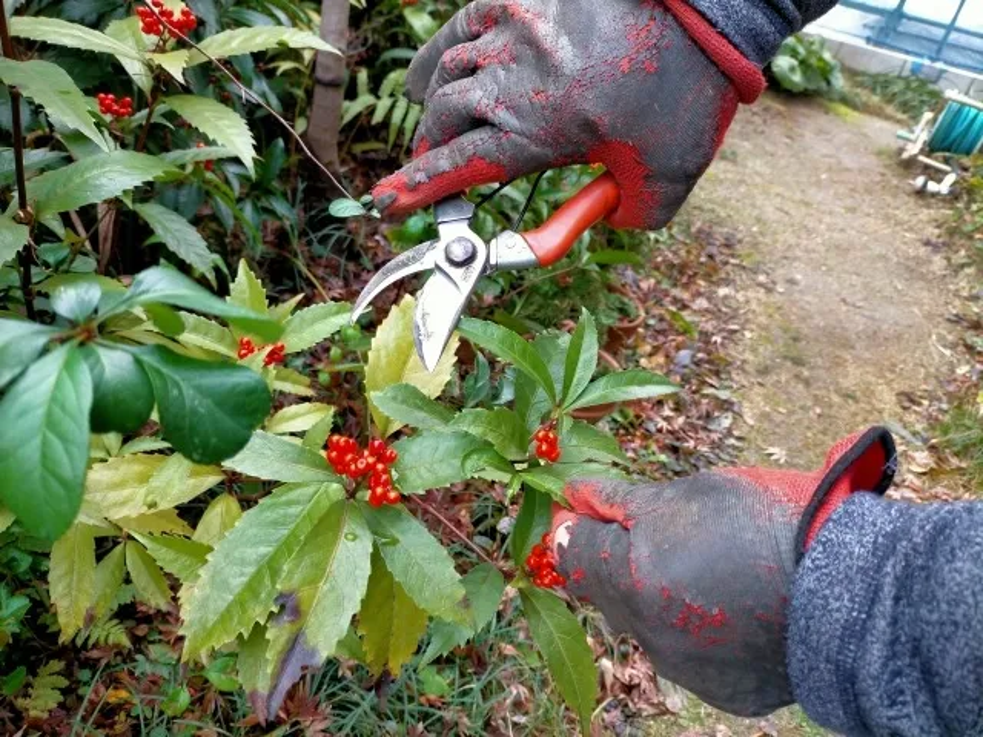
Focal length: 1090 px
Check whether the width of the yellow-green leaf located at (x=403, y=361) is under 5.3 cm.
Yes.

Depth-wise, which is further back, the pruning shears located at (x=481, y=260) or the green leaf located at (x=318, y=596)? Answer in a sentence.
Comparing how far the pruning shears located at (x=481, y=260) and the green leaf located at (x=318, y=596) are from the camera, the farther is the pruning shears.

